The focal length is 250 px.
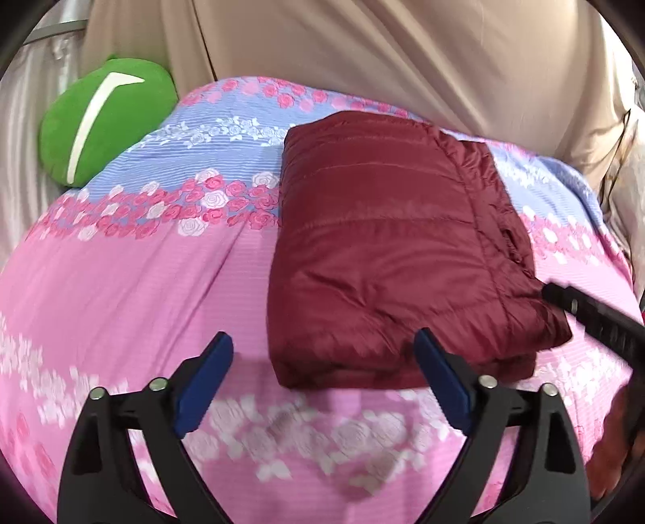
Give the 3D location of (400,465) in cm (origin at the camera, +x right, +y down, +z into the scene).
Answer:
(5.4, 14.1, 12.3)

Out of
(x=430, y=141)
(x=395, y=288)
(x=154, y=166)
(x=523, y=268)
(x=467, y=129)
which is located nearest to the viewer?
(x=395, y=288)

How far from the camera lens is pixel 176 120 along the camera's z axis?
0.388 meters

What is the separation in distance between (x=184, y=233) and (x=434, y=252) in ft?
0.857

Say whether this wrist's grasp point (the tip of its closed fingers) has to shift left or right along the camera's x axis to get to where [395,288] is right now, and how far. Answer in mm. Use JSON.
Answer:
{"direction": "right", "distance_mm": 40}

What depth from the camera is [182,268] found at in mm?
224

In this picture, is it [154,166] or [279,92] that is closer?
[154,166]

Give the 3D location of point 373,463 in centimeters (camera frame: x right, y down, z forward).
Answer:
(3.5, 13.7, 12.6)

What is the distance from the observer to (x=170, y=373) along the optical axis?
0.151 meters

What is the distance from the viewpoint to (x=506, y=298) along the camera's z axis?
0.410 feet

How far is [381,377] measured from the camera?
14.4 centimetres

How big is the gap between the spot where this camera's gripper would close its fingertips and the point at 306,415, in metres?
0.074

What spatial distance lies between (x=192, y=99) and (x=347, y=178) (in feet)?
1.569

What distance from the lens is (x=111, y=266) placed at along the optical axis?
0.215 meters

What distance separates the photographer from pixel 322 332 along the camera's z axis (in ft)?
0.405

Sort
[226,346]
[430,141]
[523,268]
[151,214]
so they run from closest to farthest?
[226,346] → [523,268] → [430,141] → [151,214]

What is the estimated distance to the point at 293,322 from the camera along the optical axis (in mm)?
129

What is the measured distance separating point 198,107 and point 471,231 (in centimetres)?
53.3

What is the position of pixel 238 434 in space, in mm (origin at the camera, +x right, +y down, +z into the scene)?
(-57, 117, 133)

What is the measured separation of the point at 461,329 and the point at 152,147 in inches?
21.72

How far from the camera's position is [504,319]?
0.118 metres

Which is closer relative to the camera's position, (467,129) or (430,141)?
(430,141)

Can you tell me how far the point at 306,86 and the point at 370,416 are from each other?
0.604 meters

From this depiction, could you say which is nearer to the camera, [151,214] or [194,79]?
[151,214]

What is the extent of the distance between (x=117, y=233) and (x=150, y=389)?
0.306 m

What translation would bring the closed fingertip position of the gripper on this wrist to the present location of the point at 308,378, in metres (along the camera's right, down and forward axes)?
(-0.008, 0.040, 0.017)

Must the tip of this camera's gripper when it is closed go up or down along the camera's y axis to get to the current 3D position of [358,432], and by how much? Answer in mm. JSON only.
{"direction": "down", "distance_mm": 83}
